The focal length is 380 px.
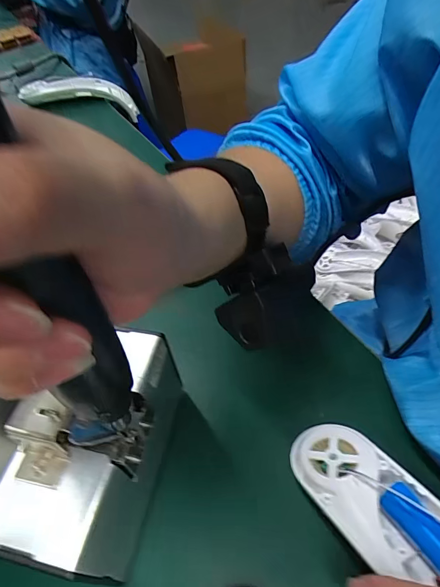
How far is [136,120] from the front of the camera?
66.0 cm

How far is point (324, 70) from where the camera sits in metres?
0.242

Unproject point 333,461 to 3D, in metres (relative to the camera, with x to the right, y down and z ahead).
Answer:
(0.068, 0.100, 0.228)

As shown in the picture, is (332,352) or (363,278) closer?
(332,352)

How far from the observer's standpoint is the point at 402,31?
0.186 metres

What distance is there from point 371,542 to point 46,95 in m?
0.711

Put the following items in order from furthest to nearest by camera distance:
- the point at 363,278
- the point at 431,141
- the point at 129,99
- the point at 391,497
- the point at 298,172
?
the point at 363,278
the point at 129,99
the point at 298,172
the point at 391,497
the point at 431,141

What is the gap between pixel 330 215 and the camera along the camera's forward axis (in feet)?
0.906

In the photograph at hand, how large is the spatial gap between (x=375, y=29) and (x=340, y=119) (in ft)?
0.156

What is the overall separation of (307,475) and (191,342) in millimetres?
122

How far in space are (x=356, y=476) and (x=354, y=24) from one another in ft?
0.897

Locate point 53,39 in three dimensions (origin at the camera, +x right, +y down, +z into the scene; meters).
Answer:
(-0.537, -0.820, 1.234)

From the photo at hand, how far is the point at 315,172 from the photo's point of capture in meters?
0.260

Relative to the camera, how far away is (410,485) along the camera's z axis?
0.215m

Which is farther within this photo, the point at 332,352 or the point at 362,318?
the point at 362,318

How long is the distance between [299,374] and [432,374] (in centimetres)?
9.1

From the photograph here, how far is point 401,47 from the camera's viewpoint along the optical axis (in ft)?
0.626

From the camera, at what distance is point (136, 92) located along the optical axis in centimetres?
142.1

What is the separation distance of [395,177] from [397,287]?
102 mm

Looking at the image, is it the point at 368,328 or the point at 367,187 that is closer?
the point at 367,187

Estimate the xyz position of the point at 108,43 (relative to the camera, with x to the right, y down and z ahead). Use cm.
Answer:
(-35.1, -78.8, 120.7)

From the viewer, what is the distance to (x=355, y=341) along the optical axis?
1.009ft

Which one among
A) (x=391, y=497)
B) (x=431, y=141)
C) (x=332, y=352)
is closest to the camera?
(x=431, y=141)
